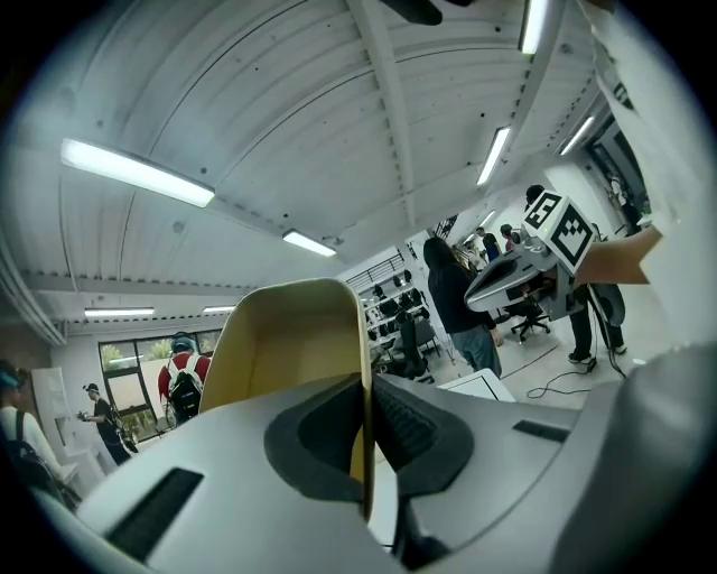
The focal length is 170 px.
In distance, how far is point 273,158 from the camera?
1.30 metres

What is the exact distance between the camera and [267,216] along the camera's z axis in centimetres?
199.4

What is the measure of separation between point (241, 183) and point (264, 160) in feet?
1.14

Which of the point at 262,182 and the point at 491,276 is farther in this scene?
the point at 262,182

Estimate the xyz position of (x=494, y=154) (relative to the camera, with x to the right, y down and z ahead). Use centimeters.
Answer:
(188.6, -188.0, 162.0)

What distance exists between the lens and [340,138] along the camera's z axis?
138.2 cm

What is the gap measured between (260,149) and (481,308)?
192.1cm

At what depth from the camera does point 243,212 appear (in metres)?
1.67

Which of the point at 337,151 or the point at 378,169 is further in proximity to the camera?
the point at 378,169

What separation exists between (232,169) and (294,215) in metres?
1.07

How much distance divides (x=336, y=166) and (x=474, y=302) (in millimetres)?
2125

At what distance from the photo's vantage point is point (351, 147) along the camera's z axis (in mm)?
1536

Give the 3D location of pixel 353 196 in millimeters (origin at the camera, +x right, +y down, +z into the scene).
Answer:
(-97, -1375, 2366)

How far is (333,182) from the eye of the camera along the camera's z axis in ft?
6.37

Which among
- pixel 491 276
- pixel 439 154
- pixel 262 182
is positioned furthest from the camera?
pixel 439 154

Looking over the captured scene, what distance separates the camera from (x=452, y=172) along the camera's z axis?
247.6 centimetres

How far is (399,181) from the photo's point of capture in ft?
7.79
